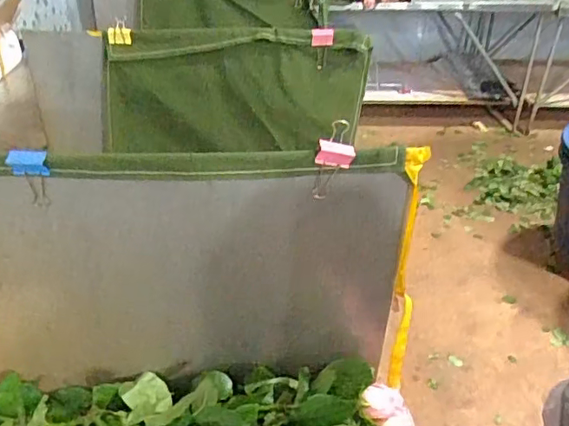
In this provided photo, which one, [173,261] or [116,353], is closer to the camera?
[173,261]

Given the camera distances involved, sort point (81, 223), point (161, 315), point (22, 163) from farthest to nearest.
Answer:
point (161, 315), point (81, 223), point (22, 163)

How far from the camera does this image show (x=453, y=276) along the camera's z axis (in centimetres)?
202.4

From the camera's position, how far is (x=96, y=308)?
591mm

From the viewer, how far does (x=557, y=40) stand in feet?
8.48

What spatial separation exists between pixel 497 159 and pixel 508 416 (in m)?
1.41

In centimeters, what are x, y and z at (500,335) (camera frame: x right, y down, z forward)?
(70.0, 39.9, 180.5)

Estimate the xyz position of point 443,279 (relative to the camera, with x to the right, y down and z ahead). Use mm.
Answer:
(581, 242, 2019)

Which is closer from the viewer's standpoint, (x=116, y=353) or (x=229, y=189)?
(x=229, y=189)

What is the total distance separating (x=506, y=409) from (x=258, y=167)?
138.3cm

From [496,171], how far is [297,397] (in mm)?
2165

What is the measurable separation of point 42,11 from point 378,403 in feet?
7.31

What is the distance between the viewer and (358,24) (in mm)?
2742

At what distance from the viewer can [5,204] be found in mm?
500

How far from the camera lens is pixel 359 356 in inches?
25.51

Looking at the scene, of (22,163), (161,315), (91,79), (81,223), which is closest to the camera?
(22,163)

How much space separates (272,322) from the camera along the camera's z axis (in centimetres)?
63.3

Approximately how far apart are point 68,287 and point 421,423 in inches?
49.97

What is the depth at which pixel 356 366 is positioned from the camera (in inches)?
25.54

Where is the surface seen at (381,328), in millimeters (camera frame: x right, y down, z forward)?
(111, 133, 632)

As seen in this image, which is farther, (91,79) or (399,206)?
(91,79)

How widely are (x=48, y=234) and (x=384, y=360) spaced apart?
391 mm

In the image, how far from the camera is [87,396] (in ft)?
2.14
